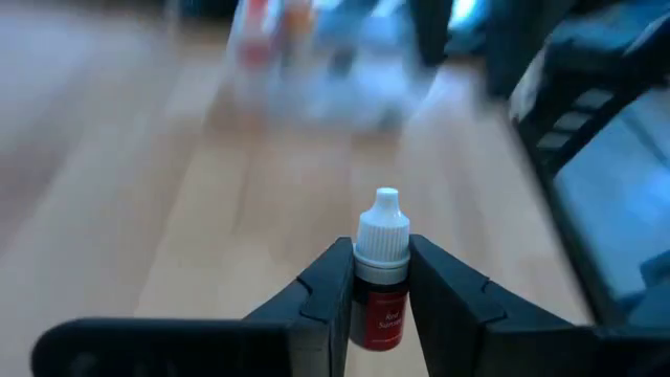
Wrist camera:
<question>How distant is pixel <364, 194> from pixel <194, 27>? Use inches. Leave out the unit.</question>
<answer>11.8</answer>
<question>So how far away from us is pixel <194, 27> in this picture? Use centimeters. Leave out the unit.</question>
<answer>40.5</answer>
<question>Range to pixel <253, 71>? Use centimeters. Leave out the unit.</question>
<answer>28.3</answer>
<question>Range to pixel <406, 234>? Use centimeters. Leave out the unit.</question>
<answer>9.6</answer>
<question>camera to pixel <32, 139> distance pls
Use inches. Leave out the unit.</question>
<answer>10.9</answer>
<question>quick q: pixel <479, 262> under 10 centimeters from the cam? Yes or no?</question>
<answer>No.</answer>
